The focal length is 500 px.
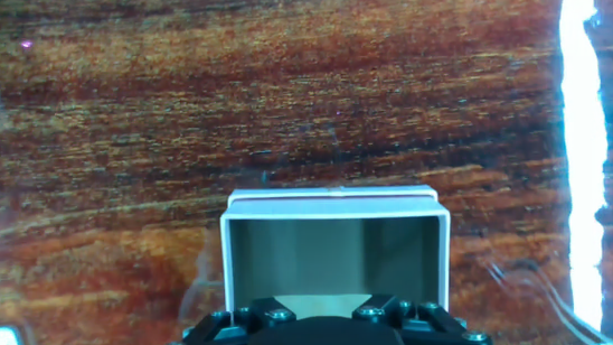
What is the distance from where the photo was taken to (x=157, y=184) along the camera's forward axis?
40.2 centimetres

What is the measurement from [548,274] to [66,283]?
0.389 m

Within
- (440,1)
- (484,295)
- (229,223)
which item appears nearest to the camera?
(229,223)

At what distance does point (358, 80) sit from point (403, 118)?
4.6 centimetres

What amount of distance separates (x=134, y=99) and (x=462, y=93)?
0.829ft

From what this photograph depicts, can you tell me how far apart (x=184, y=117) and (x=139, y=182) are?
6.2cm

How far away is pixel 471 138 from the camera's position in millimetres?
394

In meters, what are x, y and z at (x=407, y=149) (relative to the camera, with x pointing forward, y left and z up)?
(0.396, -0.080, 0.018)

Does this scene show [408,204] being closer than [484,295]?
Yes

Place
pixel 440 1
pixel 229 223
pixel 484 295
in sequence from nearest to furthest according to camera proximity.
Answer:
pixel 229 223 → pixel 440 1 → pixel 484 295

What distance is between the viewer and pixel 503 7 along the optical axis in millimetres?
381

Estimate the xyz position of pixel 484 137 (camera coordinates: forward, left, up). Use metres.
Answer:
(0.394, -0.141, 0.028)

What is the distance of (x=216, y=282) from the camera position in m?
0.411

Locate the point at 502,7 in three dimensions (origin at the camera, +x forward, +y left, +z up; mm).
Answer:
(381, -150, 126)

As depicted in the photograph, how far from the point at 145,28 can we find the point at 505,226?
32.0 centimetres

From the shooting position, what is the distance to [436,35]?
0.385 m

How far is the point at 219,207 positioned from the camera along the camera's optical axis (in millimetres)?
404

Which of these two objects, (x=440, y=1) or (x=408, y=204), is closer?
(x=408, y=204)

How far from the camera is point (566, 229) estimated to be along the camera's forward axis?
402 mm

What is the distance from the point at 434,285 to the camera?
1.183 ft

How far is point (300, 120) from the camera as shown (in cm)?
39.4

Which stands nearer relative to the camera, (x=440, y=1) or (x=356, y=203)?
(x=356, y=203)

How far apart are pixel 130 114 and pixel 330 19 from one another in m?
0.170
